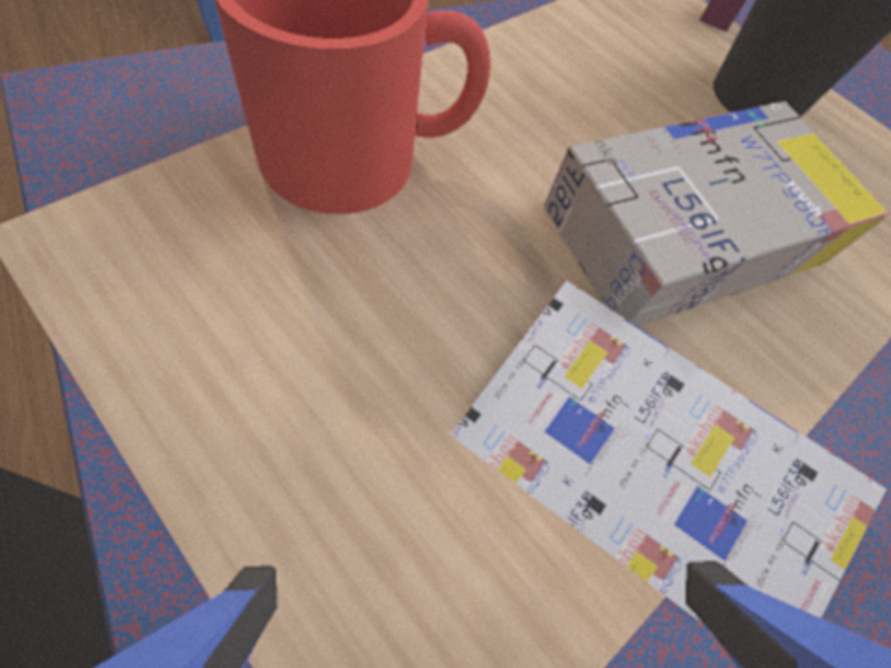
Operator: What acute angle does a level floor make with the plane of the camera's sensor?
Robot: ~31°.
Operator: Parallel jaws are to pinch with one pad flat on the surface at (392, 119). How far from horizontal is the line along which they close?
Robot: ~0°.
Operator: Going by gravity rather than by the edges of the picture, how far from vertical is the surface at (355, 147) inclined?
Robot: ~0°.
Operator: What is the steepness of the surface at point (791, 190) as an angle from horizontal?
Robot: ~0°.
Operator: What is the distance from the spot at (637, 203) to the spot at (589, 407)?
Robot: ~8 cm.
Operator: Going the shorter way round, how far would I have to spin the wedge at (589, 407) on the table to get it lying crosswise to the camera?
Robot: ~36°.
